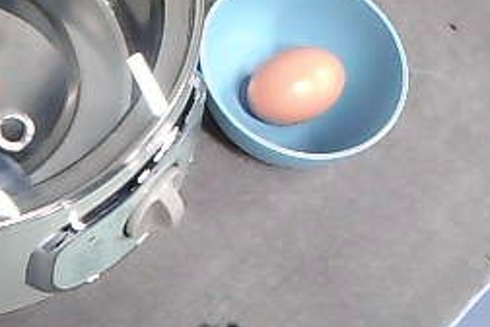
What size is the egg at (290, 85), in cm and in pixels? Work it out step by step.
Actual size ≈ 5.4 cm
Edge pixels: (247, 85), (343, 85)
Size in pixels = 343 − 247 = 96 px
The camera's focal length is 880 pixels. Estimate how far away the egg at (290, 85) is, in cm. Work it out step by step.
Depth = focal length × actual size / size in pixels = 880 × 5.4 / 96 = 49.5 cm
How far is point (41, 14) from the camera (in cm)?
48.5
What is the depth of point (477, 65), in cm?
56.8
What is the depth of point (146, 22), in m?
0.423
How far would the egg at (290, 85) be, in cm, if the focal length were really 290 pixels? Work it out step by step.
Depth = focal length × actual size / size in pixels = 290 × 5.4 / 96 = 16.3 cm
